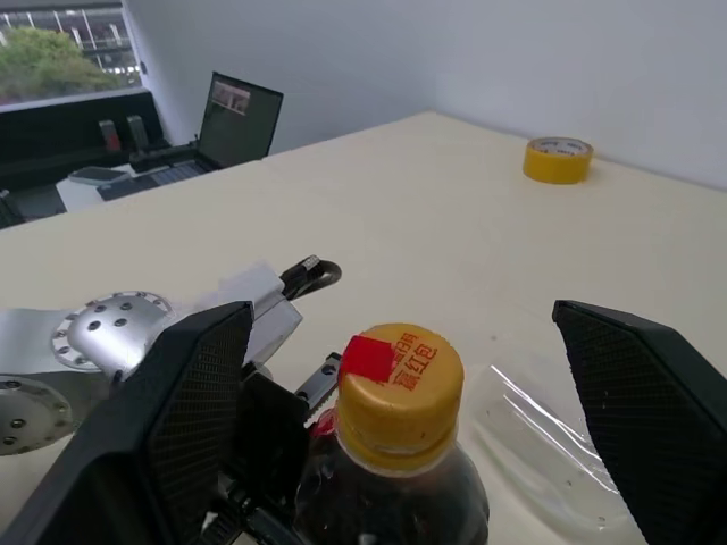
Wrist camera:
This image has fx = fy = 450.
1. Estimate the true distance between pixel <148, 360> and pixel <217, 363>.
Roughly 13 mm
2. distance camera pixel <217, 363>
Roughly 81 mm
3. Find the distance between pixel <148, 360> and the camera.
Roughly 70 mm
4. What's the as-the-crow-flies distance from pixel <68, 325> to pixel <68, 316>?
Roughly 7 mm
